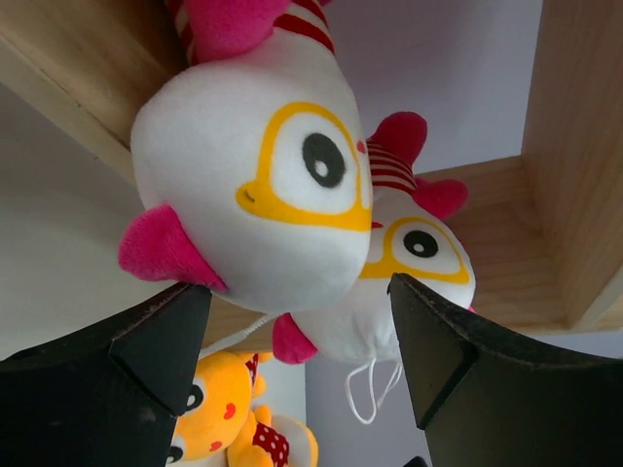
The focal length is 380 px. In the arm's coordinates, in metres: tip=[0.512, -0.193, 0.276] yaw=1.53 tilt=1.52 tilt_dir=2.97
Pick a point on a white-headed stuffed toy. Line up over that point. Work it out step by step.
White-headed stuffed toy: pixel (251, 167)
Spot straight below the gripper: (299, 280)
Error right in the picture: about -0.049 m
Error up in the picture: about 0.018 m
Picture right, in the arm's axes = (cos(yaw), sin(yaw)) = (cos(1.53), sin(1.53)) = (0.041, 0.999)
Picture up, in the arm's axes = (-sin(yaw), cos(yaw)) = (-0.999, 0.041)
Move = error right * picture right + error up * picture up = -0.049 * (0.041, 0.999) + 0.018 * (-0.999, 0.041) = (-0.020, -0.048) m
Goal = tip + move = (0.512, -0.193) + (-0.020, -0.048) = (0.492, -0.241) m
Distance to move = sqrt((-0.020)^2 + (-0.048)^2) = 0.052 m
Already lined up (within 0.02 m)? 0.052 >= 0.02, so no
